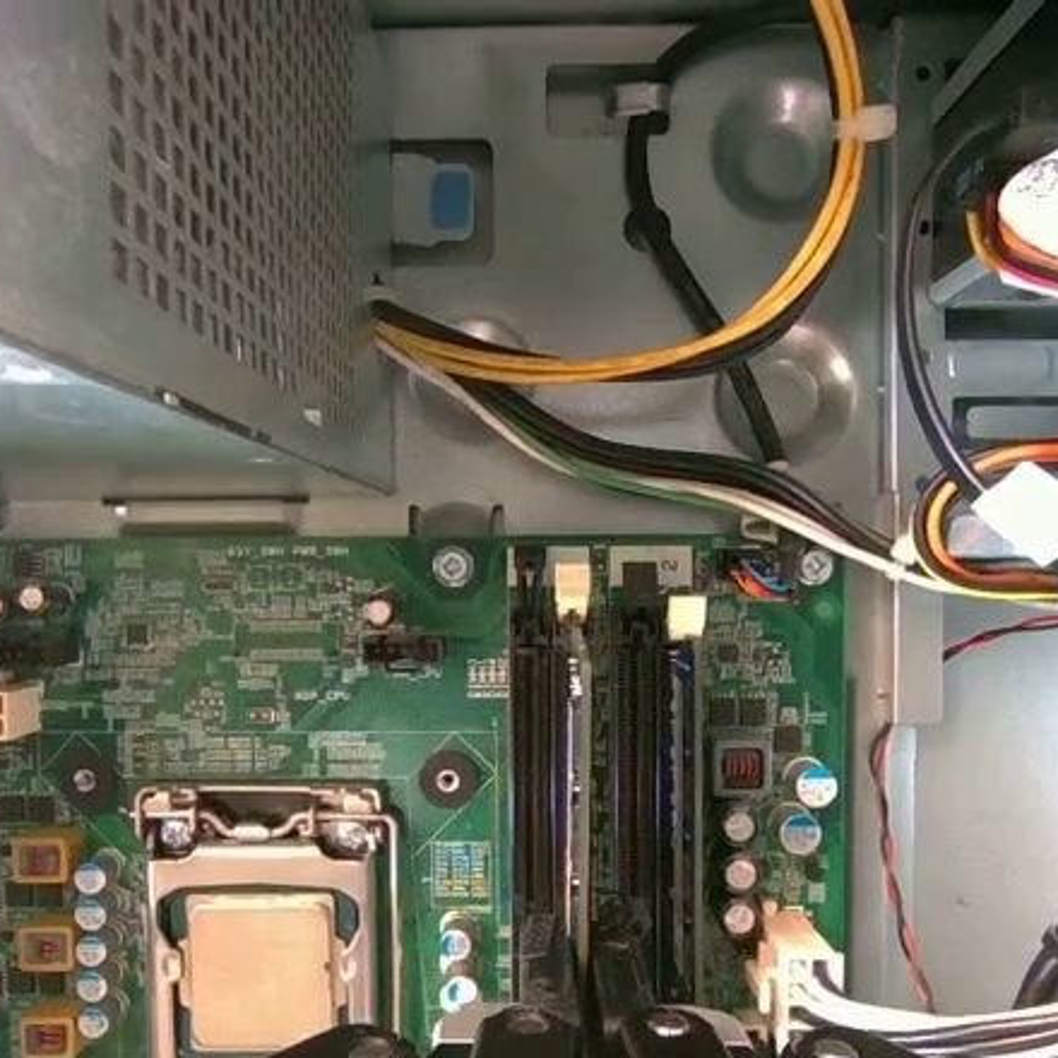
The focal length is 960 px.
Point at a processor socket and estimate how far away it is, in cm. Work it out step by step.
Pixel: (272, 878)
Endpoints: (150, 944), (397, 928)
Size in pixels = sqrt((397 - 150)^2 + (944 - 928)^2) = 248 px
True size ≈ 4.9 cm
Distance from the camera = focal length * true size / size in pixels = 960 * 4.9 / 248 = 19.0 cm
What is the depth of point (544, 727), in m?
0.185
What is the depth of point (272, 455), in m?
0.121
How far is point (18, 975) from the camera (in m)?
0.197
